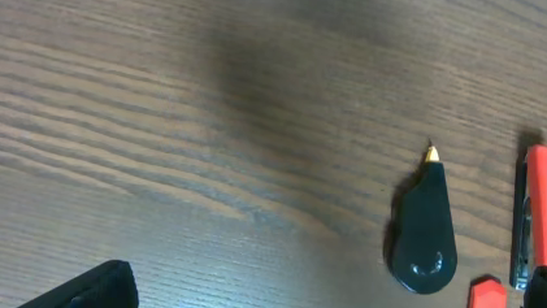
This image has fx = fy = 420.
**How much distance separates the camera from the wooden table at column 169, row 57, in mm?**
298 millimetres.

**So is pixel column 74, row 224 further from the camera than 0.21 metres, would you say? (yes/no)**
Yes.

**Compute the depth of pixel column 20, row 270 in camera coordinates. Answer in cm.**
27.9 centimetres.

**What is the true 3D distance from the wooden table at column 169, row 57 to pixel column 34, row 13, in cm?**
9.2 centimetres.

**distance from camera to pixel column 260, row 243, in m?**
0.285 metres.

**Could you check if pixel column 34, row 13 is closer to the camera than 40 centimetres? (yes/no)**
Yes.

